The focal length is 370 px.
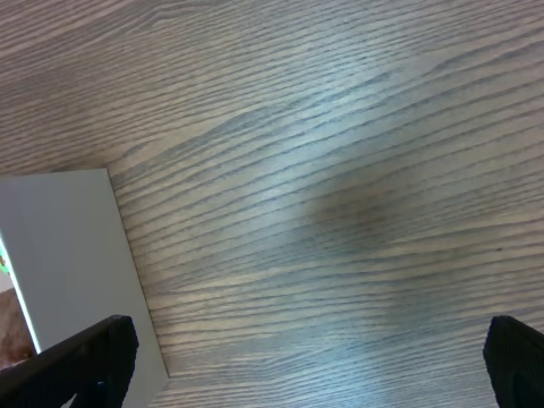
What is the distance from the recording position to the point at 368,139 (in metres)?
0.259

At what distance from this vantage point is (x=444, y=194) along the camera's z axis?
9.98 inches

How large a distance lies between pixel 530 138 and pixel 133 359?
10.56 inches

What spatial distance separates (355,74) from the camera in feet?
0.832

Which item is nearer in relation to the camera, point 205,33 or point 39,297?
point 39,297

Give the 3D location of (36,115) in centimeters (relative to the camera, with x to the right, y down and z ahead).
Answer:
(-18.6, -7.1, 30.7)

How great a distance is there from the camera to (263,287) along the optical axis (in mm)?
292

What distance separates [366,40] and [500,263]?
0.612 ft

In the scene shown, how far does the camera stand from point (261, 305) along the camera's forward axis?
29.5 cm

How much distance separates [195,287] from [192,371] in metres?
0.075

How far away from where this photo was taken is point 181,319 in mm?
310

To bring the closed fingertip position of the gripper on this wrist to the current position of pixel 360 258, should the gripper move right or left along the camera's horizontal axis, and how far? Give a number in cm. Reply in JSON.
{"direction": "right", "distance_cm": 5.9}

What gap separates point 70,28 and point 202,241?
0.190 meters

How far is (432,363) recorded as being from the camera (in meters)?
0.274

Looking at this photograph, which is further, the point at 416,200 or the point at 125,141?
the point at 125,141

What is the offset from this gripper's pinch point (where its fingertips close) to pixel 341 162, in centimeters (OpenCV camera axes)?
(4.3, -6.5, 17.1)

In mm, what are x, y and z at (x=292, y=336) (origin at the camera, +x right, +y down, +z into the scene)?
(17, 106, 294)

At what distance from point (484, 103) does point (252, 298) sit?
22.4 cm

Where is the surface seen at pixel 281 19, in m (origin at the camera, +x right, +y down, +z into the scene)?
(0.007, -0.130, 0.258)

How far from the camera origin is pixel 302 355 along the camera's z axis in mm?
295

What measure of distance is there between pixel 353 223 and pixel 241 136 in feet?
0.345

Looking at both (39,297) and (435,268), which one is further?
(435,268)

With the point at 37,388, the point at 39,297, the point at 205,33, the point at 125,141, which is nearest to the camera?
the point at 37,388

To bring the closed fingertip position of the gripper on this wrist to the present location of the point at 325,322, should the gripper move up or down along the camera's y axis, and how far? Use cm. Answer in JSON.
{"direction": "down", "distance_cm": 5.9}

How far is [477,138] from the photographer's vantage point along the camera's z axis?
24.4 centimetres

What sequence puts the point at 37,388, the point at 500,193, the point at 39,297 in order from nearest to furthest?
the point at 37,388
the point at 39,297
the point at 500,193

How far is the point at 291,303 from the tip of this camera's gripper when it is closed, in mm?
200
